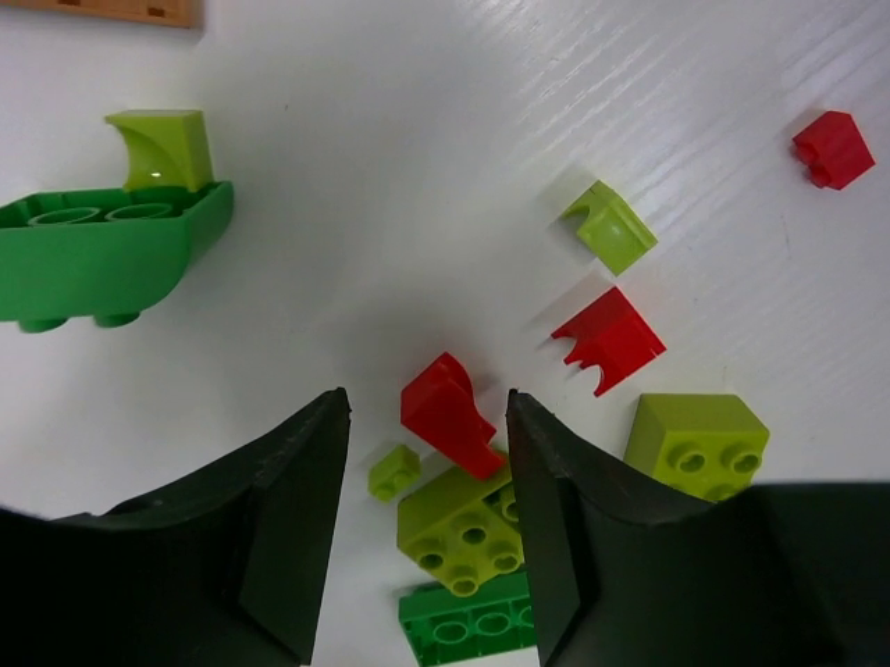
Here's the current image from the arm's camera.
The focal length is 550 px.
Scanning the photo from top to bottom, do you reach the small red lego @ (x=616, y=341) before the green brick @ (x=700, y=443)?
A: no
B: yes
B

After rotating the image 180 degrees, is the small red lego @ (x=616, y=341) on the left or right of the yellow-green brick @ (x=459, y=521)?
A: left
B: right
A

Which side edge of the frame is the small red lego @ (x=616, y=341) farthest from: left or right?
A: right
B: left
B

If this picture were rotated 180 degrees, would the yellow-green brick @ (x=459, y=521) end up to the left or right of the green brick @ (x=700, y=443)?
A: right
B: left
A

